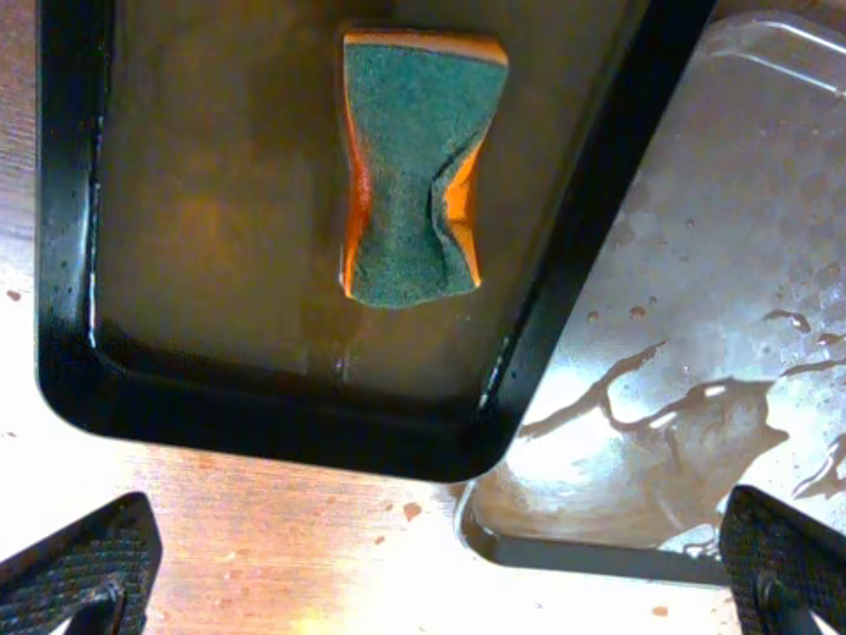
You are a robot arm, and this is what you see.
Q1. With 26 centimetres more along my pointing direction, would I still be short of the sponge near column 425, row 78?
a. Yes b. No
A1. b. No

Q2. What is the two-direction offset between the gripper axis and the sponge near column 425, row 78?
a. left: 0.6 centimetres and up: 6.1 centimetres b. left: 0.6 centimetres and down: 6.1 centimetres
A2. a. left: 0.6 centimetres and up: 6.1 centimetres

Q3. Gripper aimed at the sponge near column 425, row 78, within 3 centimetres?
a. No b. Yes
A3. a. No

